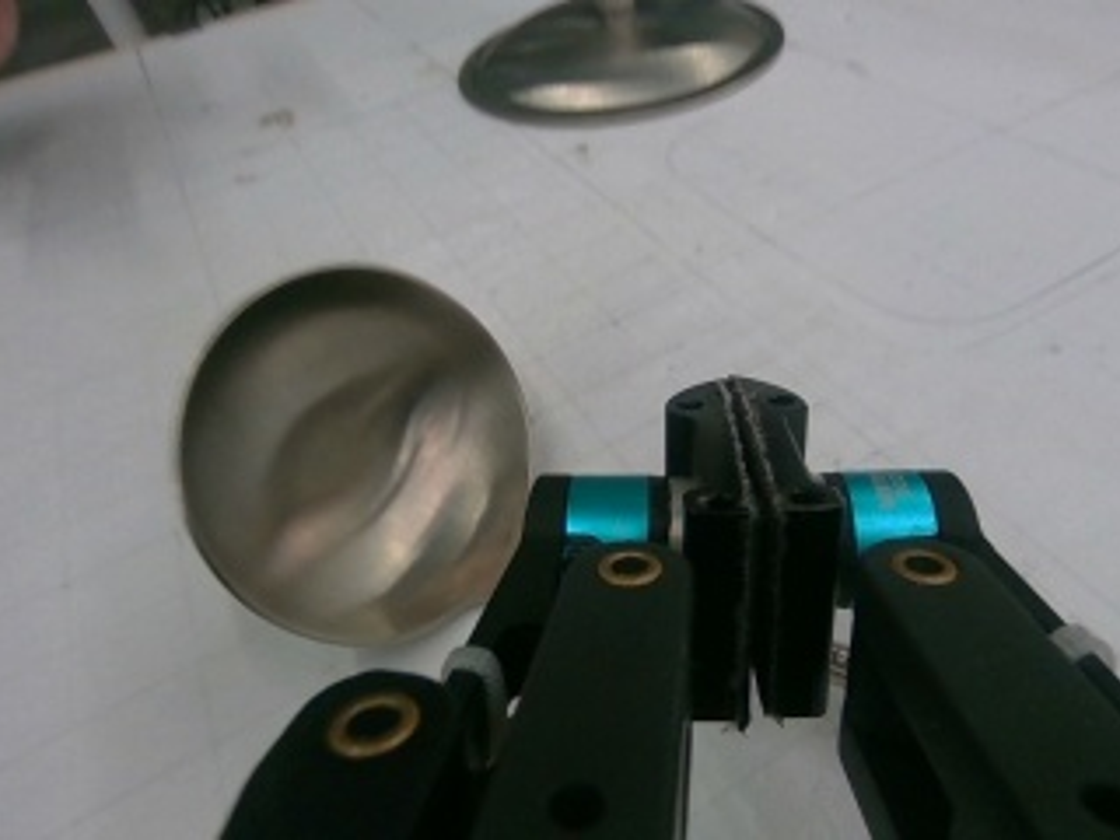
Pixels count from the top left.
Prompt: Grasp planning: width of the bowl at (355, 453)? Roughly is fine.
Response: 6 cm

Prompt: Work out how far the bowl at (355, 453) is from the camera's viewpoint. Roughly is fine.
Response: 14 cm

